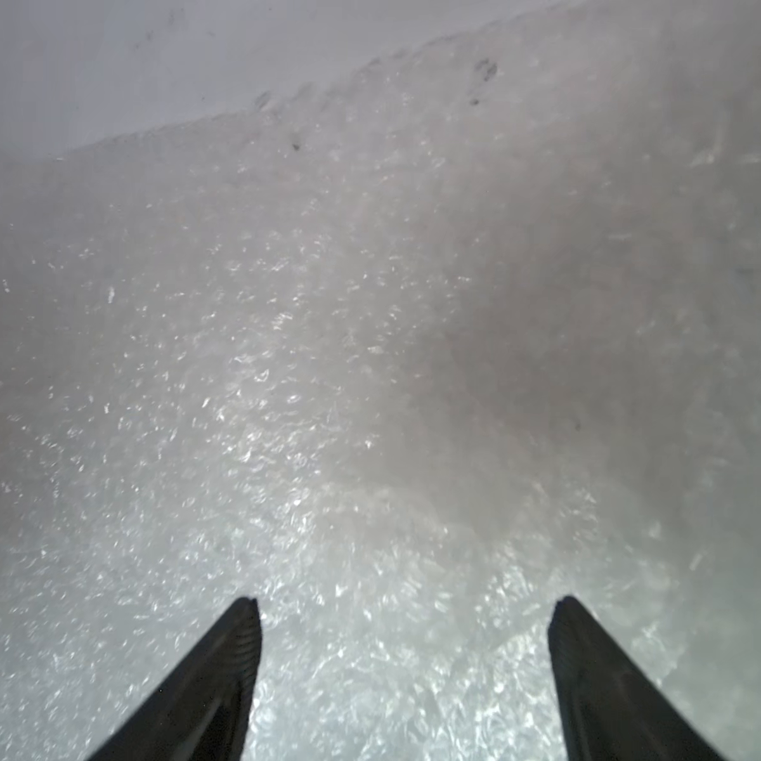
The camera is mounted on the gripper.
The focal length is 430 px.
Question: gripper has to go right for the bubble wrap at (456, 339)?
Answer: Yes

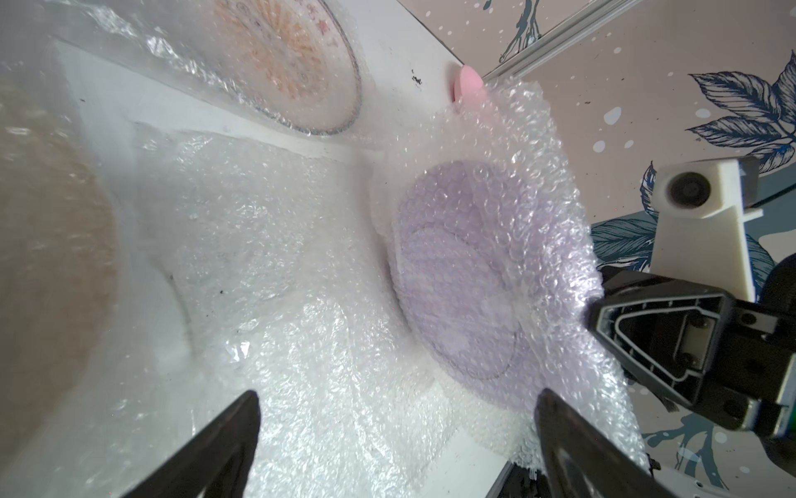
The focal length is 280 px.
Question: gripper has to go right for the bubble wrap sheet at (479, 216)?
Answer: Yes

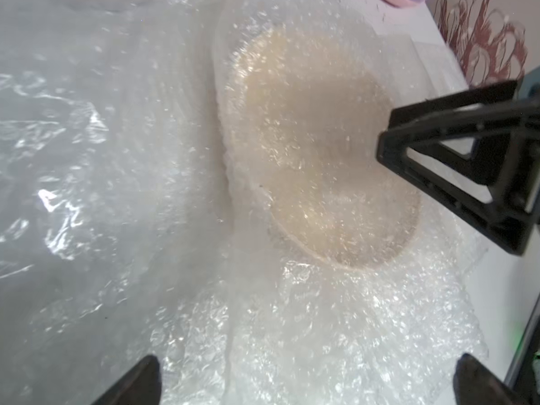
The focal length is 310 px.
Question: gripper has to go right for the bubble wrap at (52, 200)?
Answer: No

